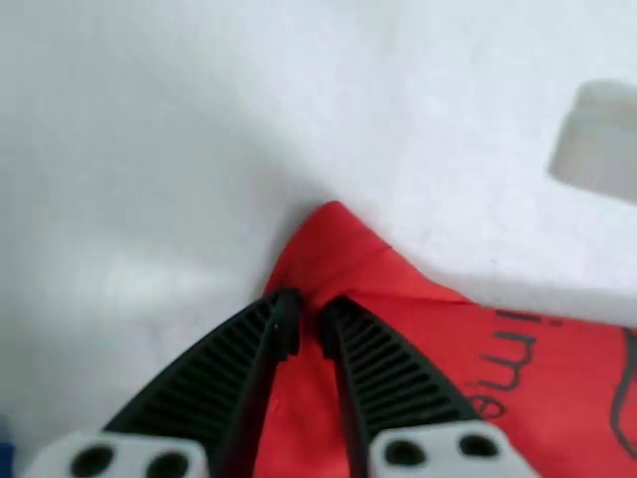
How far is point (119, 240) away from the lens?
137 mm

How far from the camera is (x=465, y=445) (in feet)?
0.25

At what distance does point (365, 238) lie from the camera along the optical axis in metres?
0.13

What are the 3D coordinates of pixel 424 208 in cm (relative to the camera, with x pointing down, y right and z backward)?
(-0.9, 3.2, -13.6)

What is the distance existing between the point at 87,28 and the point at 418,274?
0.12m

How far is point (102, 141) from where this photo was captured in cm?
12.8

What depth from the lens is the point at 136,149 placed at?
0.13 m

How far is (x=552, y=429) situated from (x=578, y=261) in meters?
0.06

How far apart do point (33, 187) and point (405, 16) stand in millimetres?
116

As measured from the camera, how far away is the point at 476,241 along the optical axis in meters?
0.14

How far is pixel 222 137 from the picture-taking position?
129mm

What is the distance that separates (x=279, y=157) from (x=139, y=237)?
49 millimetres

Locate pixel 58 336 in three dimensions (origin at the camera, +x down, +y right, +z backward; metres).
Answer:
(0.031, -0.083, -0.145)

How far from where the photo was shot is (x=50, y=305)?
142 millimetres

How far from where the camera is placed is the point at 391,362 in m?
0.10

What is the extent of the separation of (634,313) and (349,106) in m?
0.12

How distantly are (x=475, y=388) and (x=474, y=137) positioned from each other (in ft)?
0.26

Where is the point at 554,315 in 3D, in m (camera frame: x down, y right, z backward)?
(0.025, 0.077, -0.148)
